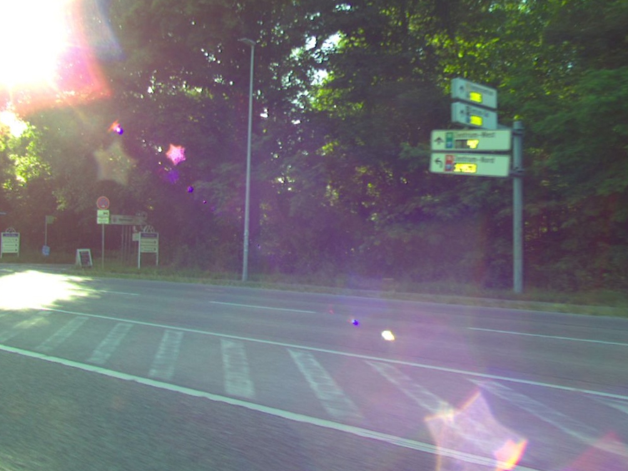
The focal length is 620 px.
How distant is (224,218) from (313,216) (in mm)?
6655

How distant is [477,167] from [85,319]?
9.81m

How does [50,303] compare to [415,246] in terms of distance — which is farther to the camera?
[415,246]

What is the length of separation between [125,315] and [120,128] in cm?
1660

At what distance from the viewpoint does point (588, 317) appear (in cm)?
1251

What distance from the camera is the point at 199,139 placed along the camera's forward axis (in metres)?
23.9

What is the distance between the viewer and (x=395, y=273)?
21.9 m

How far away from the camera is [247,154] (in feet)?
79.2

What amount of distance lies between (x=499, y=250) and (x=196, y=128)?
13148mm

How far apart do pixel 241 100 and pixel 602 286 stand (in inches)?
636

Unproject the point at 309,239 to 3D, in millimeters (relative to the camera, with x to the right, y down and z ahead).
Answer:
(-233, 151, 23203)

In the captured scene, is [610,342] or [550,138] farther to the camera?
[550,138]

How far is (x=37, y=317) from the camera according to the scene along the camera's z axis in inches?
432

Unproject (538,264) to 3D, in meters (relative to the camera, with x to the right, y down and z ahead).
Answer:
(6.41, 0.80, 19.19)

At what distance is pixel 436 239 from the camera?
20074 mm

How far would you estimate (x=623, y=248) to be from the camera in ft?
56.4

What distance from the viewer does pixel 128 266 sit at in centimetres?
3047

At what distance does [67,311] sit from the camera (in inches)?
478

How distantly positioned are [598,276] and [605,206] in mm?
1821

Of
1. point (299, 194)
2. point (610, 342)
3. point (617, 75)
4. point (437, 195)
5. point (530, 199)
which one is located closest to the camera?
point (610, 342)

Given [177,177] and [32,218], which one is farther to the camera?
[32,218]

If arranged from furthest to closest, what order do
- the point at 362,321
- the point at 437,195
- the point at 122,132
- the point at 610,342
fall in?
the point at 122,132 > the point at 437,195 > the point at 362,321 > the point at 610,342

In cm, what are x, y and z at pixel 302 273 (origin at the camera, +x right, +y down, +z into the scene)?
(-50, 140, 2366)
